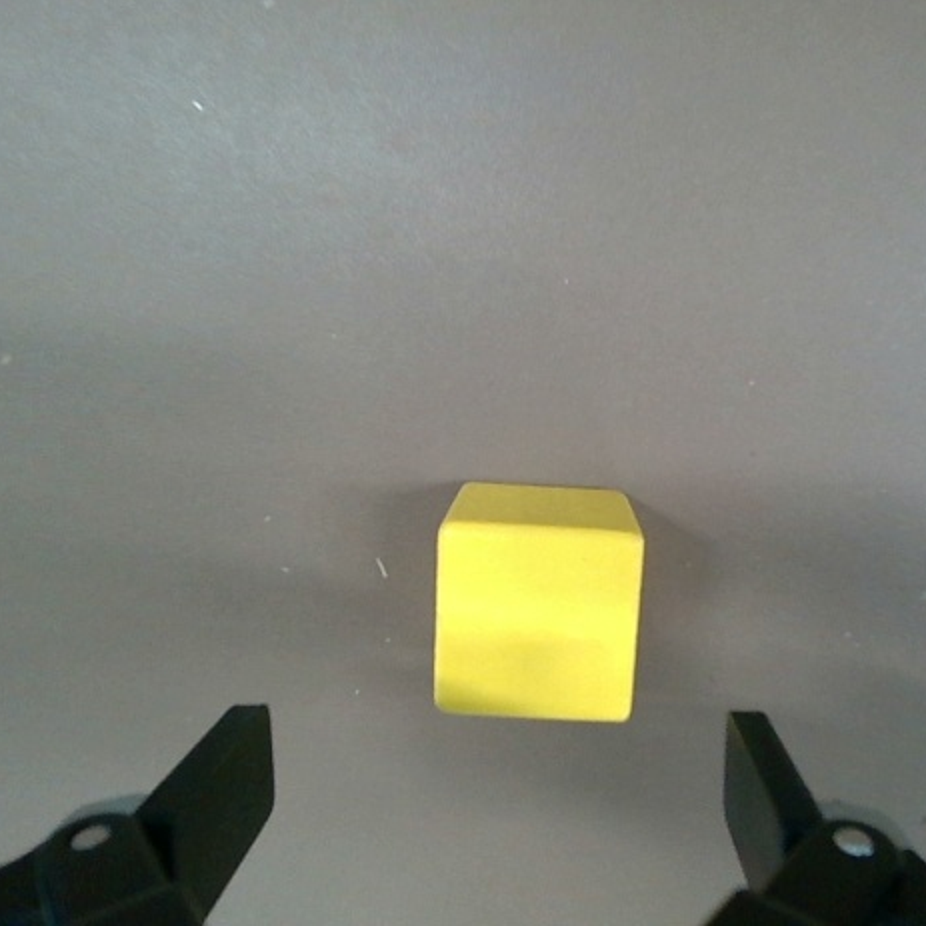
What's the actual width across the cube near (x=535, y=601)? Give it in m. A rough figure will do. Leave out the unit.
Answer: 0.05
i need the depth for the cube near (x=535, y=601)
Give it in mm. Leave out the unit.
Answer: 185
